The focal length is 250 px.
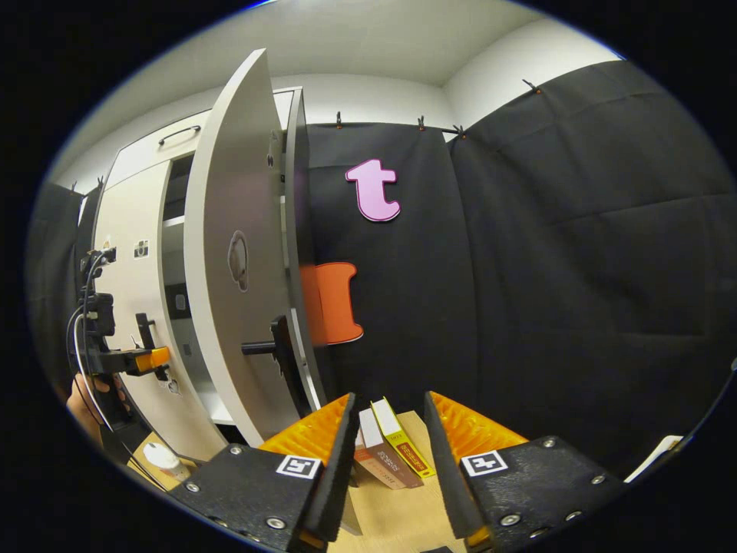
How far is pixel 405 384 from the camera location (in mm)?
339

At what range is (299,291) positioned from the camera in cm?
14.4

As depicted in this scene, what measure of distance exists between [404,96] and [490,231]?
0.73m

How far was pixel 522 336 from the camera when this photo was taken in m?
0.28

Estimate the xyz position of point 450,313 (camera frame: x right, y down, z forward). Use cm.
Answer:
(12.2, 6.3, 34.7)

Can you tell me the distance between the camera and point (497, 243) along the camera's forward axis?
0.32 meters

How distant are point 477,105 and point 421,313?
80.1 centimetres

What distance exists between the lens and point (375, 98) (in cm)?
55.9

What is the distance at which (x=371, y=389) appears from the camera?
0.33 m

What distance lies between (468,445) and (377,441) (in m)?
0.12

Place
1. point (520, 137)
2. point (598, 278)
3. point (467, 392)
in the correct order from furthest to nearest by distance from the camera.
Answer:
point (467, 392)
point (520, 137)
point (598, 278)

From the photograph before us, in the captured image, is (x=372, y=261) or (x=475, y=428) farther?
(x=372, y=261)

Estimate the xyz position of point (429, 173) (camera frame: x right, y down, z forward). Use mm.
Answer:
(98, -196, 366)

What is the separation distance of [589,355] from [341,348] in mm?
325

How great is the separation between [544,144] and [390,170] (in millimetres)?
236

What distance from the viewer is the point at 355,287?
0.33m

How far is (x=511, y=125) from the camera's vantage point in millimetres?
257

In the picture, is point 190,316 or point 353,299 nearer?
point 190,316

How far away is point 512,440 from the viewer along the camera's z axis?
0.205 feet

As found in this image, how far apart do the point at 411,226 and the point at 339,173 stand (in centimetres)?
14.1

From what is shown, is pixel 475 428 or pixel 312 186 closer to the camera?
pixel 475 428

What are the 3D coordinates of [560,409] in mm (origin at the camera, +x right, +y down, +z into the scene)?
(249, 200, 203)

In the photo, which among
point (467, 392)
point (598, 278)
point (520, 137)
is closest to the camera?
point (598, 278)
